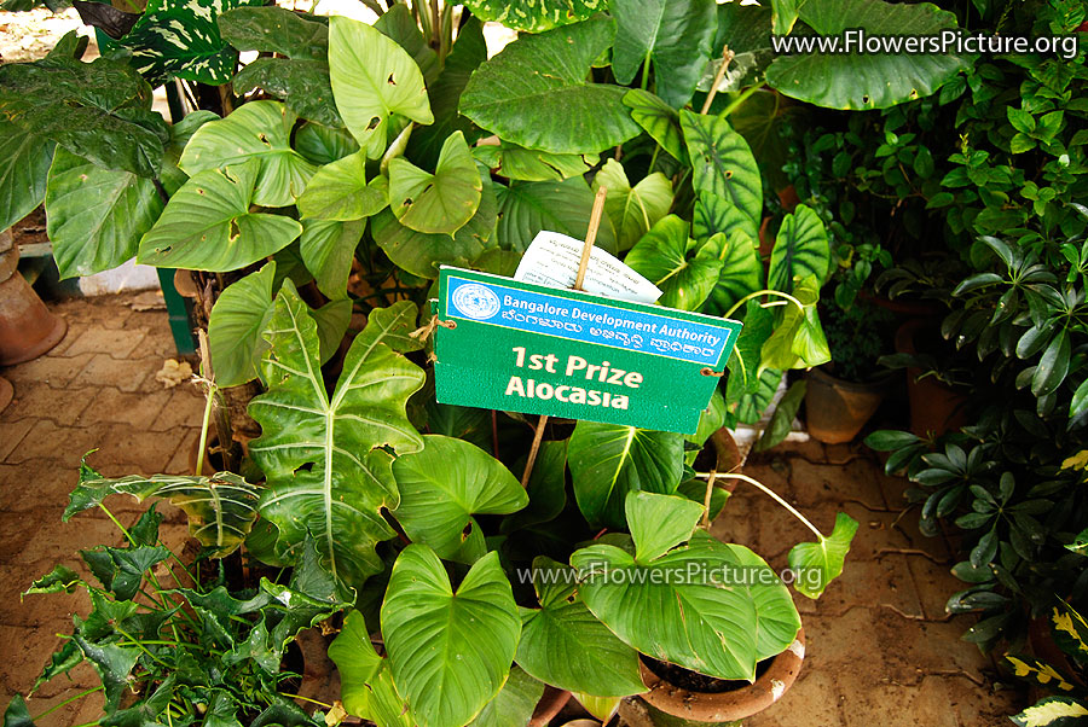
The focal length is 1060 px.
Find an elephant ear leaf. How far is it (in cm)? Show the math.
Pixel: (334, 434)
Edge pixels: (293, 286), (331, 571)
Span in pixels = sqrt((331 - 293)^2 + (571 - 286)^2) = 288 px
Real span ≈ 32.7 cm
Depth = focal length * real span / span in pixels = 1060 * 32.7 / 288 = 120.4 cm
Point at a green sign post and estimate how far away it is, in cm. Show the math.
Pixel: (574, 354)
Edge pixels: (437, 332), (719, 373)
Span in pixels = sqrt((719 - 437)^2 + (373 - 332)^2) = 285 px
Real span ≈ 30.4 cm
Depth = focal length * real span / span in pixels = 1060 * 30.4 / 285 = 113.1 cm
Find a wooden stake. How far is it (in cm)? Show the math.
Pixel: (577, 286)
Edge pixels: (524, 487), (603, 187)
Span in pixels = sqrt((603 - 524)^2 + (487 - 187)^2) = 310 px
Real span ≈ 31.7 cm
Depth = focal length * real span / span in pixels = 1060 * 31.7 / 310 = 108.4 cm
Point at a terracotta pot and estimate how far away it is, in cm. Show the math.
Pixel: (728, 698)
Edge pixels: (653, 707), (799, 670)
Span in pixels = sqrt((799 - 653)^2 + (707 - 670)^2) = 151 px
Real span ≈ 18.2 cm
Depth = focal length * real span / span in pixels = 1060 * 18.2 / 151 = 127.8 cm
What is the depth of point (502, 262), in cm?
125.4
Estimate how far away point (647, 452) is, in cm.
128.6
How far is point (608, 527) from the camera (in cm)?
129.8
